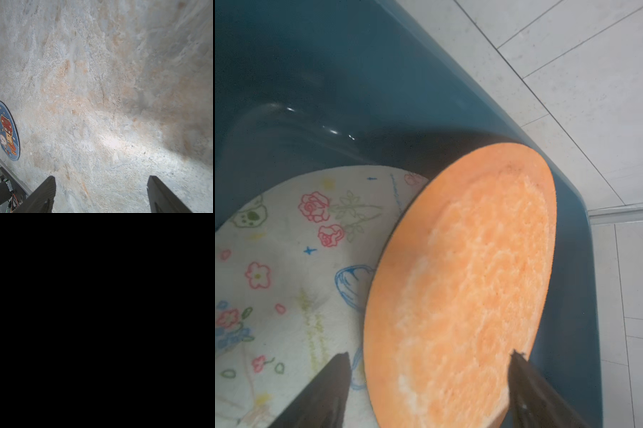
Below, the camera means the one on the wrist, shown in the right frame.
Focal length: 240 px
> tool tip to the cream flowered coaster at (263, 277), distance please
83 millimeters
> Fingertip proximity: the storage box at (318, 73) or the plain orange coaster at (460, 288)?
the plain orange coaster
